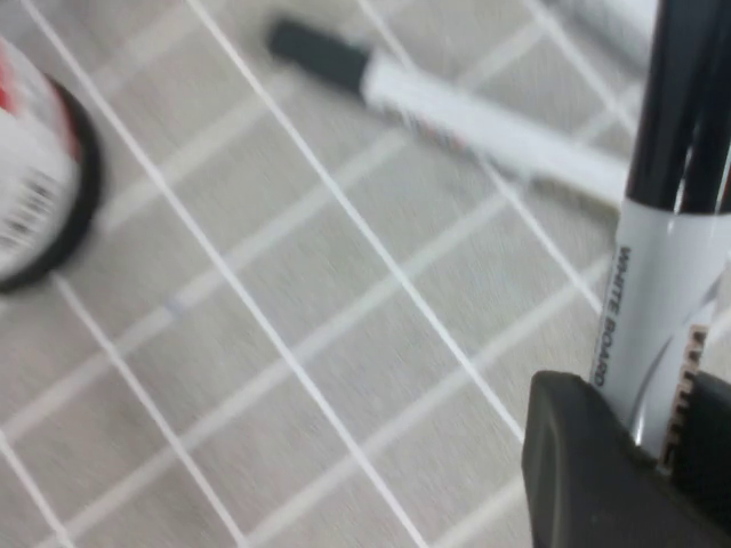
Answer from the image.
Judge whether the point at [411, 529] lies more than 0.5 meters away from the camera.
No.
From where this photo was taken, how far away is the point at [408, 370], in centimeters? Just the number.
23.8
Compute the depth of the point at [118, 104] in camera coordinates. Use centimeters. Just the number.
25.1
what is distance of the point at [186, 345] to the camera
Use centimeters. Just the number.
24.1
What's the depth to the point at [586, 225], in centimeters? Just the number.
24.1
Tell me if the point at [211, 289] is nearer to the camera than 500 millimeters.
Yes.
